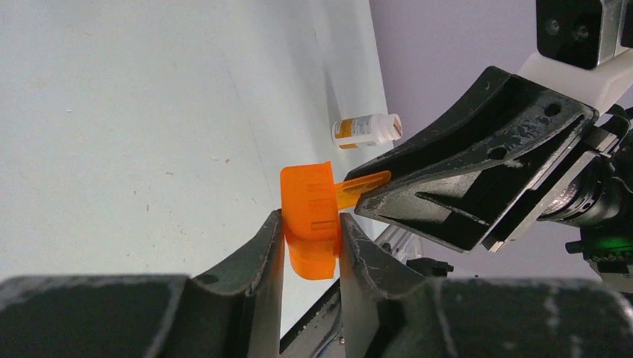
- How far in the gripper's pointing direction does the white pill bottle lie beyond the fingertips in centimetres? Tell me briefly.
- 29.5 cm more.
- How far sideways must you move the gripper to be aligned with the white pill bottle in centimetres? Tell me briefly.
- From here, 8.5 cm to the right.
